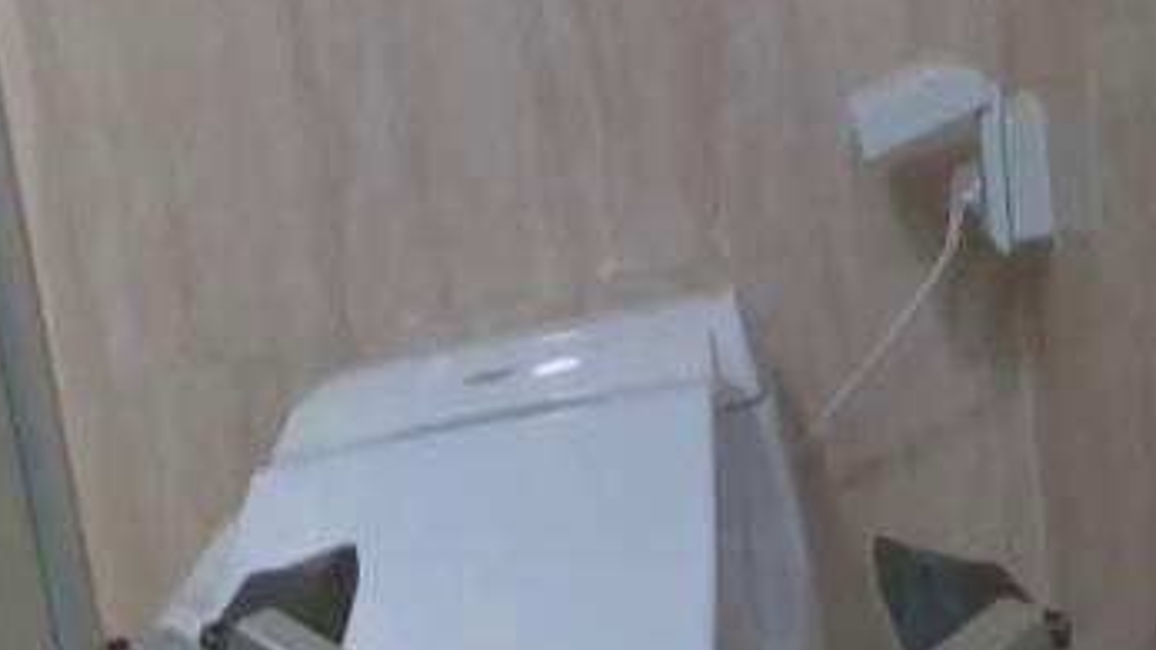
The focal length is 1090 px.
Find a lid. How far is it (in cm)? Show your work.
Location: (684, 345)
Edge pixels: (301, 404), (747, 347)
Span in the image = sqrt((747 - 301)^2 + (404 - 347)^2) = 450 px
Actual span: about 40.5 cm
Depth = focal length * actual span / span in the image = 1090 * 40.5 / 450 = 98.1 cm
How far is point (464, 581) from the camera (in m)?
0.751
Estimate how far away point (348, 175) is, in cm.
118.9
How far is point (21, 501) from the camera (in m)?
1.241
